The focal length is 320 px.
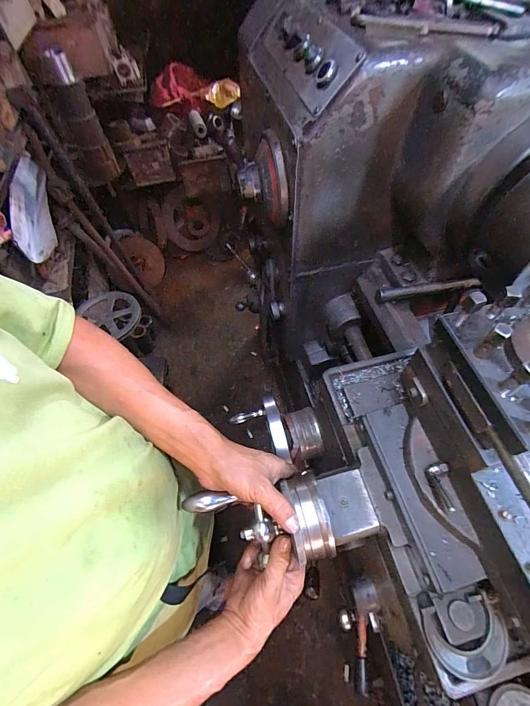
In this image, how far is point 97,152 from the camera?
1.256 metres

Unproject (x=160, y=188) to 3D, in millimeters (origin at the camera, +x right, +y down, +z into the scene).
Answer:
(-499, -791, 1563)

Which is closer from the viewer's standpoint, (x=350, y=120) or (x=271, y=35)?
(x=350, y=120)

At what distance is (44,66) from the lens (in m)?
1.055

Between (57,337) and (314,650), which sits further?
(314,650)

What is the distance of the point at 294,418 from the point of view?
624mm

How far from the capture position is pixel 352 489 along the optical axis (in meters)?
0.392

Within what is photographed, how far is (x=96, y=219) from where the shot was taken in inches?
53.62

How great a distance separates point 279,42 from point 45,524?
699mm

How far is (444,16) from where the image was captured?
42.1cm

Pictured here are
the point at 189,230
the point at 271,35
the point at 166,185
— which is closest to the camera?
the point at 271,35

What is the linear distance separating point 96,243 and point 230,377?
32.82 inches

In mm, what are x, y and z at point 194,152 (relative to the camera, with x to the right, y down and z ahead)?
(-299, -853, 1378)

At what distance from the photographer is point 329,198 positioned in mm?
526

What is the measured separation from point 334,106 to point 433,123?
130mm

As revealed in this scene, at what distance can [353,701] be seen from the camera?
3.087 ft

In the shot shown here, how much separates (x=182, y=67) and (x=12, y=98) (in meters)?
0.720

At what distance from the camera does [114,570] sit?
26.7 centimetres

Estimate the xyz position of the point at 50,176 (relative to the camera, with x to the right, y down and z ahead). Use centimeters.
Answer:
(-78.9, -65.0, 120.7)

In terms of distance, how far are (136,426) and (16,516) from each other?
0.160m

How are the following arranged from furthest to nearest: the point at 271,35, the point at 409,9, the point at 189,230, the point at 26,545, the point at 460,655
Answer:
the point at 189,230 > the point at 271,35 > the point at 409,9 > the point at 460,655 > the point at 26,545

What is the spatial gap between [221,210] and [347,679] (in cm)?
187.3

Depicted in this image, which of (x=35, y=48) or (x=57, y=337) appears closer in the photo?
(x=57, y=337)
